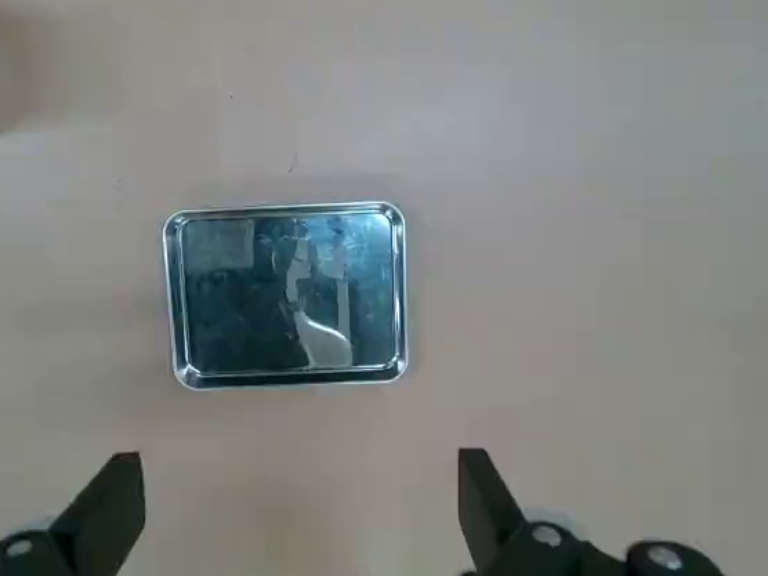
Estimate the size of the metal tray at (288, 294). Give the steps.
Real size ≈ 26.8 cm
Opposite edges: (168, 299), (404, 290)
Size in pixels = √((404 - 168)² + (299 - 290)²) = 236 px
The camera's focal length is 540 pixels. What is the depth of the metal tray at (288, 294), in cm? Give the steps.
Distance from the camera = focal length × real size / size in pixels = 540 × 26.8 / 236 = 61.3 cm
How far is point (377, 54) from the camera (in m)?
0.58
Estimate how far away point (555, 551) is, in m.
0.09
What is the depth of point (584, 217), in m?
0.60
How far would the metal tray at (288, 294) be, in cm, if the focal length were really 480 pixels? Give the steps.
Distance from the camera = focal length × real size / size in pixels = 480 × 26.8 / 236 = 54.5 cm
